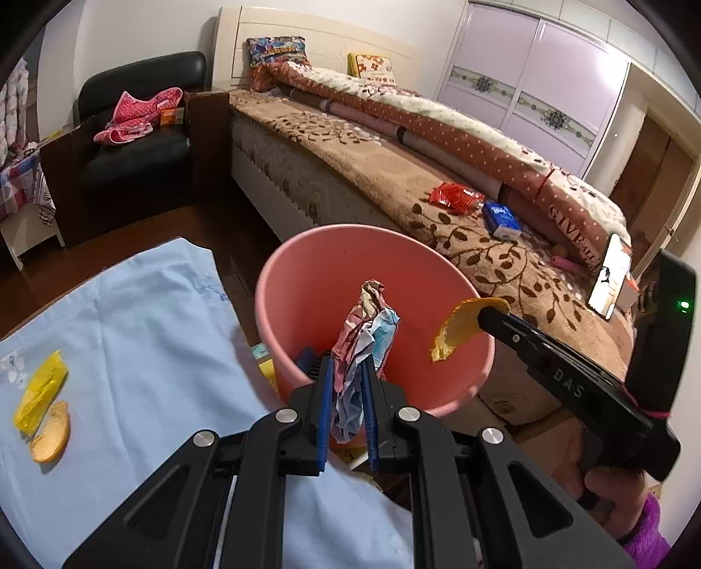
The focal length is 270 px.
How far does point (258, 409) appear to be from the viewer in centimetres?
17.3

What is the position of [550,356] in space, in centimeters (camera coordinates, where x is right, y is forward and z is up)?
(10.3, 10.8, -3.0)

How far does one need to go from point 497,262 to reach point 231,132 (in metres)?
1.169

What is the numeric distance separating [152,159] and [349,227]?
107.6 centimetres

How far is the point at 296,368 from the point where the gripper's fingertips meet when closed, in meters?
0.050

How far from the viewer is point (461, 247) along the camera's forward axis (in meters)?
0.387

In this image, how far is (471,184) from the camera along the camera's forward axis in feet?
1.804

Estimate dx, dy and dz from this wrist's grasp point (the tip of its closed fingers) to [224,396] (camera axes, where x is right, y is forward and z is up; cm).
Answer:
(-9.0, 4.2, -3.8)

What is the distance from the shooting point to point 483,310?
0.182 meters

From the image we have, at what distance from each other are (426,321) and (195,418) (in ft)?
0.914

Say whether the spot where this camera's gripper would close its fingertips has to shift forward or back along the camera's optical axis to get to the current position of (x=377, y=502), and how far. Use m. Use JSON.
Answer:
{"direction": "forward", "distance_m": 0.021}

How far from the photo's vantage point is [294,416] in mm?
76

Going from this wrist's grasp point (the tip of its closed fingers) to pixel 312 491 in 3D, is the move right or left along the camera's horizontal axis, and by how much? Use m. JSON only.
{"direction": "left", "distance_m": 0.023}

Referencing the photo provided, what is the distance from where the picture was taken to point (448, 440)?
6.4cm

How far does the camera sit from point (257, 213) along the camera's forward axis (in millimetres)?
1134

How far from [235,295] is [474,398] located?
2.463 feet

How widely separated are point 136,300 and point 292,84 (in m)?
1.248

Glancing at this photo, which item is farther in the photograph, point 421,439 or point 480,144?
point 480,144

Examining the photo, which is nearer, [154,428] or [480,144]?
[154,428]

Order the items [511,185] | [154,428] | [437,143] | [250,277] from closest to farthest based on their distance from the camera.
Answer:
[154,428] → [511,185] → [437,143] → [250,277]

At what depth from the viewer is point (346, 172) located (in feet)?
1.685

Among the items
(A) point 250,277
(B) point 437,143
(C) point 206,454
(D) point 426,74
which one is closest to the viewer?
(C) point 206,454

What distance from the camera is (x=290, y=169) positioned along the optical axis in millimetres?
692

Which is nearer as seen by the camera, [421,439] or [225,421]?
[421,439]

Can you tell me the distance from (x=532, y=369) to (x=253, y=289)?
2.824 ft

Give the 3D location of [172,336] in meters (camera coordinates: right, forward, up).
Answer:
(-0.150, 0.193, -0.034)

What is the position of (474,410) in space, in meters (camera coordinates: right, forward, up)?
(0.235, 0.435, -0.211)
